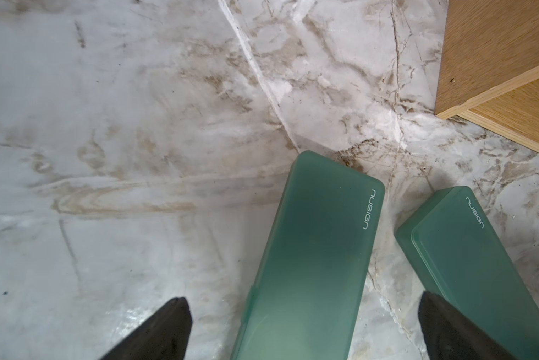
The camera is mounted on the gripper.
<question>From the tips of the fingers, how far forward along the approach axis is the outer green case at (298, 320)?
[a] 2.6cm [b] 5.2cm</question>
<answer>[a] 2.6cm</answer>
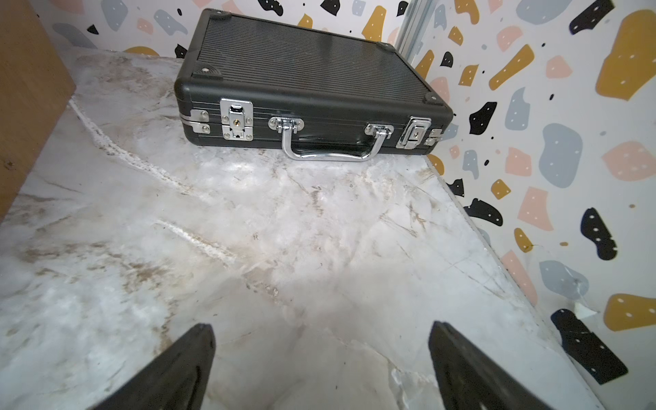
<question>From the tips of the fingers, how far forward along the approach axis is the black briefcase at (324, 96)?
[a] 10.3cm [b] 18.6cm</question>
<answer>[b] 18.6cm</answer>
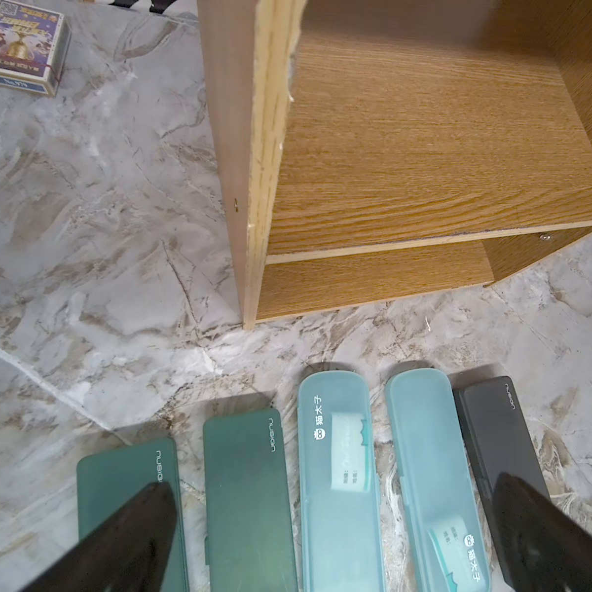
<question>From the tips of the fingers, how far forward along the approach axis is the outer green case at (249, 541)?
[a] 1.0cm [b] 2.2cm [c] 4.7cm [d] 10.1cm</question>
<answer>[d] 10.1cm</answer>
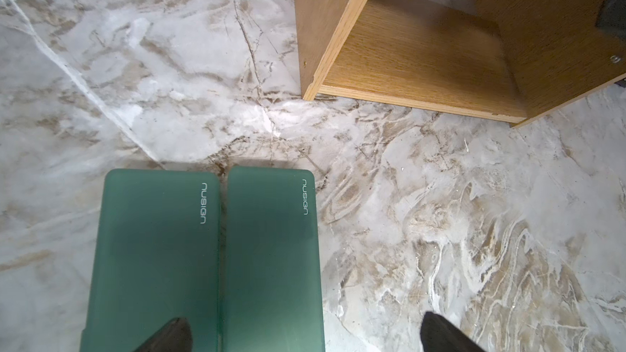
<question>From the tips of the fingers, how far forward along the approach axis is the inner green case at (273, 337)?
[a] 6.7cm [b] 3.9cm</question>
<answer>[b] 3.9cm</answer>
